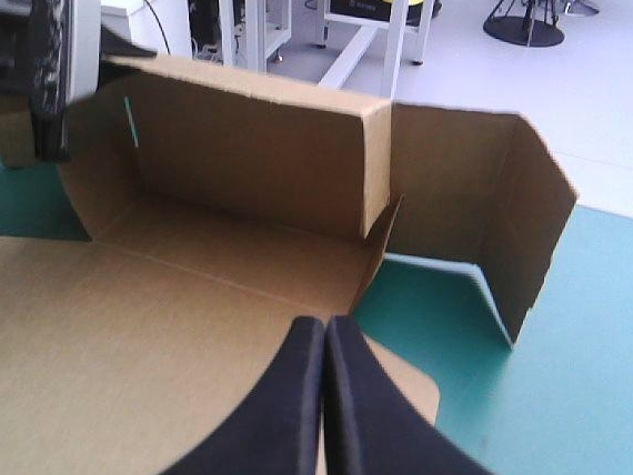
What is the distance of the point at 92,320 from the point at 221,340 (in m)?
0.11

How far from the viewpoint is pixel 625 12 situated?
11.572ft

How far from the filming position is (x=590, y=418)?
1.465 ft

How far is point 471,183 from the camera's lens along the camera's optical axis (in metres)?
0.49

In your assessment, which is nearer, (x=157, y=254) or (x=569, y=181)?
(x=569, y=181)

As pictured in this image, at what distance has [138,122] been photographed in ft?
1.75

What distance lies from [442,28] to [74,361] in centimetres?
315.8

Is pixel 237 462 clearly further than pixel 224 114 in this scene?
No

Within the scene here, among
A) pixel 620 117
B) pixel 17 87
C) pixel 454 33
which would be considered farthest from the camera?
pixel 454 33

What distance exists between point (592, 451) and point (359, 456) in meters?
0.43

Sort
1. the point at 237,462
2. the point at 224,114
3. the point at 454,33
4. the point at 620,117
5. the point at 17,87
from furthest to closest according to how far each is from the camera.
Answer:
the point at 454,33
the point at 620,117
the point at 224,114
the point at 17,87
the point at 237,462

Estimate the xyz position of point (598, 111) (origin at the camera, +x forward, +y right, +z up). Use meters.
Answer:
(2.487, 1.278, 0.574)

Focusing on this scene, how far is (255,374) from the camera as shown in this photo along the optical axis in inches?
17.77

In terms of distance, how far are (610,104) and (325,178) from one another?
251.7 centimetres

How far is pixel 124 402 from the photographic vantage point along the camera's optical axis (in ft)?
1.40

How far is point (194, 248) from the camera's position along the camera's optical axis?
0.56 meters

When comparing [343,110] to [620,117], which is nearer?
[343,110]

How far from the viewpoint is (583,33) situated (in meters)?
3.21

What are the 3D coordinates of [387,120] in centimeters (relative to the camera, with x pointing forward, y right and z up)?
(45.0, 5.8, 9.7)

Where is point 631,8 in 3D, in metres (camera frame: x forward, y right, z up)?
(3.611, 2.095, 1.528)

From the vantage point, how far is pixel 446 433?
0.43m

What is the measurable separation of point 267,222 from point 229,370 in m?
0.18

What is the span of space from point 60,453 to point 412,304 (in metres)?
0.31
